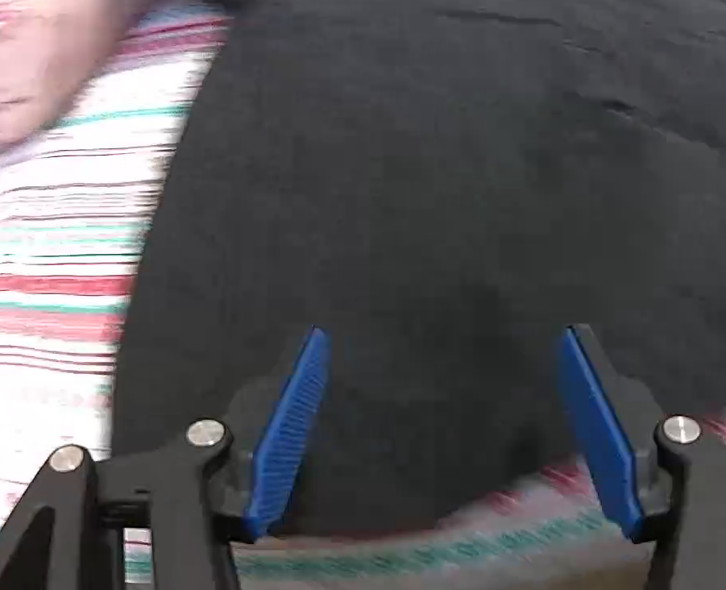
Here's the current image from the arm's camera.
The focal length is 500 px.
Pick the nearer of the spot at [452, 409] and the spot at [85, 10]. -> The spot at [452, 409]
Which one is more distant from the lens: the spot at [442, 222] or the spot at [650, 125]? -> The spot at [650, 125]
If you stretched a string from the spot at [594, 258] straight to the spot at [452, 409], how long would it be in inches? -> ~4.3in
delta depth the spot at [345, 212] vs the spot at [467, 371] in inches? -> ~2.1in
